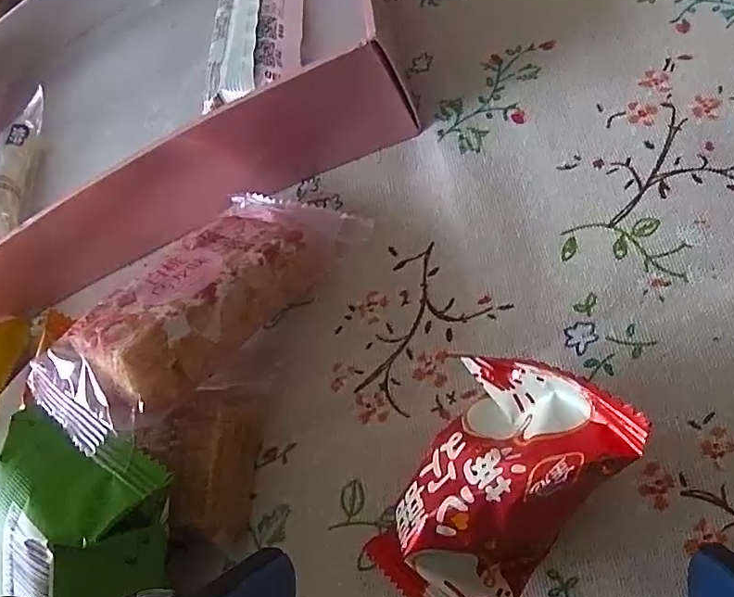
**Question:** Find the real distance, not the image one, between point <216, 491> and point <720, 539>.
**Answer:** approximately 12.9 cm

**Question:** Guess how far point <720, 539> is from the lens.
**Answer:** approximately 13.4 cm

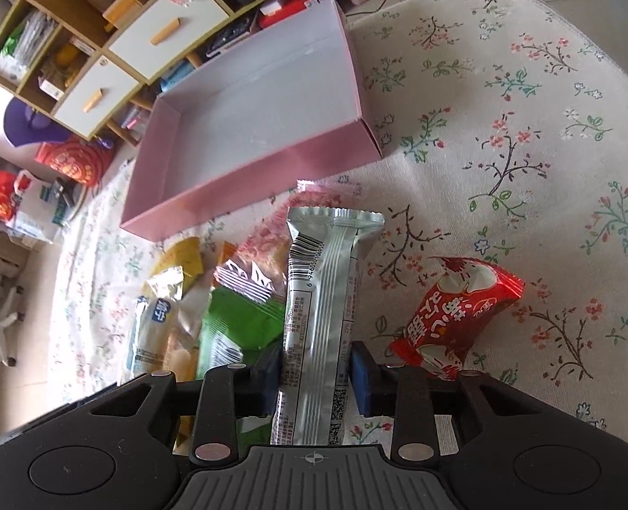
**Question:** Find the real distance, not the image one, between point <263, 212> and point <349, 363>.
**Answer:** approximately 17.8 cm

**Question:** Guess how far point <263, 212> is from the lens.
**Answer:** approximately 27.1 cm

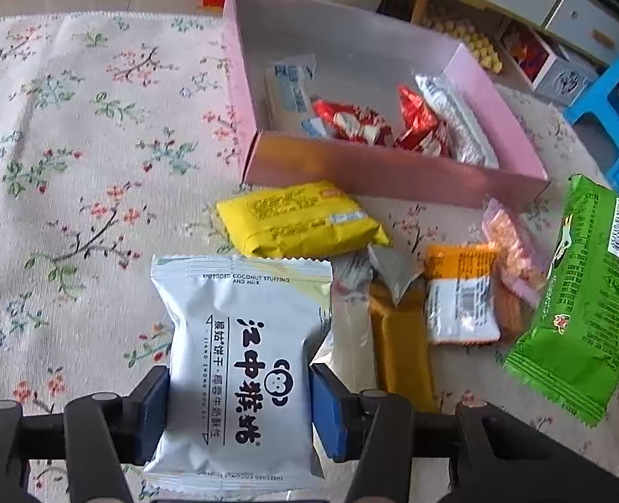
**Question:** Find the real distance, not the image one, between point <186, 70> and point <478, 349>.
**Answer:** approximately 28.7 cm

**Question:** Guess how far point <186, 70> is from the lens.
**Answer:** approximately 32.5 cm

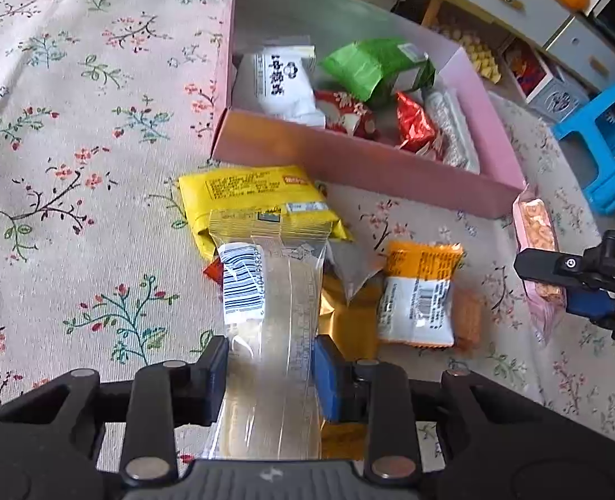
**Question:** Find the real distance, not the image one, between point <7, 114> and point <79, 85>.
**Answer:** approximately 5.3 cm

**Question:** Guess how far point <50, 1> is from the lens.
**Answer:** approximately 25.5 cm

